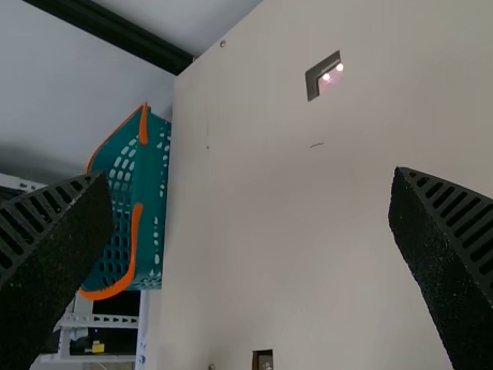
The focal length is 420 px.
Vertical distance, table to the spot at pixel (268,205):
0.0 inches
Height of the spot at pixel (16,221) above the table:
14.3 inches
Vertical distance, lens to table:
15.1 inches
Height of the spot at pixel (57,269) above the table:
14.0 inches
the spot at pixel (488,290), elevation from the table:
12.0 inches
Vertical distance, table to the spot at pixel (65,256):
13.9 inches
